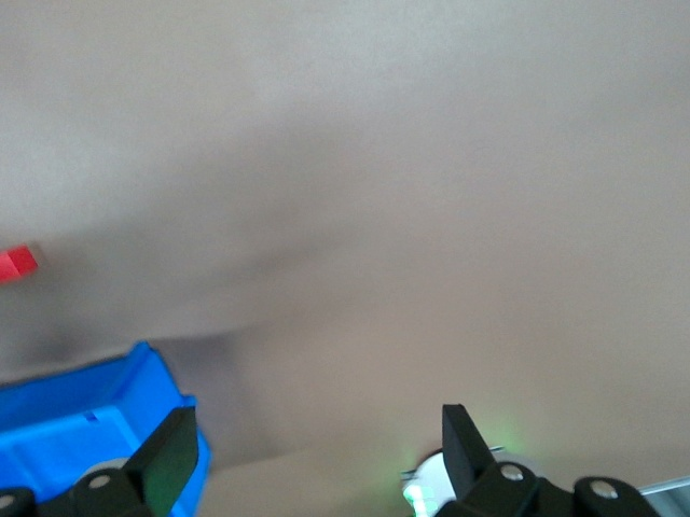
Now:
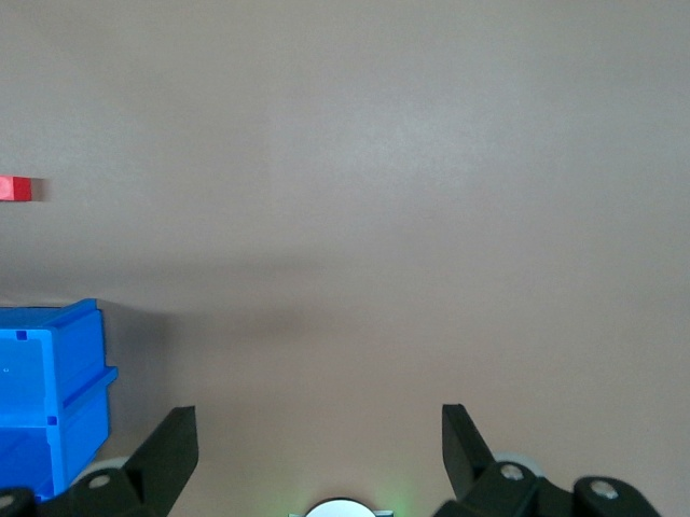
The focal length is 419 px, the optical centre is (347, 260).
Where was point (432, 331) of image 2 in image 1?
[506, 272]
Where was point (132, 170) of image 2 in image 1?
[124, 201]
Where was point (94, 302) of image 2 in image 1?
[146, 344]
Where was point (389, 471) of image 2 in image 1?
[489, 413]
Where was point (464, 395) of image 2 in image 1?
[554, 326]
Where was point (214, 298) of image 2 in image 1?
[262, 305]
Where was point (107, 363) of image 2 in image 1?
[182, 393]
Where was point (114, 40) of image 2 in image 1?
[35, 52]
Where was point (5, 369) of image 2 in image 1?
[94, 423]
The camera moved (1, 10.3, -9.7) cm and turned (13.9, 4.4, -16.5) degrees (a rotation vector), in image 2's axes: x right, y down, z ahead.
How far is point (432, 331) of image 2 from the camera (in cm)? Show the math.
In image 1: (506, 272)
Lens distortion: small
With the camera's turn undone = (506, 272) rotated by (-13.9, -4.4, 16.5) degrees = (452, 416)
Parallax in y = 416 − 331 = 85 px
Pixels from centre = 416 − 260 = 156 px
Depth = (focal length × move down − pixels from centre × move ahead) ÷ parallax = (419 × 10.3 − 156 × (-9.7)) ÷ 85 = (4315.7 − (-1513.2)) ÷ 85 = 5828.9 ÷ 85 = 68.6 cm
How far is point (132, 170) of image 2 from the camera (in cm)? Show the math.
In image 1: (124, 201)
Lens distortion: small
With the camera's turn undone = (124, 201) rotated by (-13.9, -4.4, 16.5) degrees = (99, 235)
Parallax in y = 235 − 170 = 65 px
Pixels from centre = 235 − 260 = -25 px
Depth = (focal length × move down − pixels from centre × move ahead) ÷ parallax = (419 × 10.3 − (-25) × (-9.7)) ÷ 65 = (4315.7 − 242.5) ÷ 65 = 4073.2 ÷ 65 = 62.7 cm
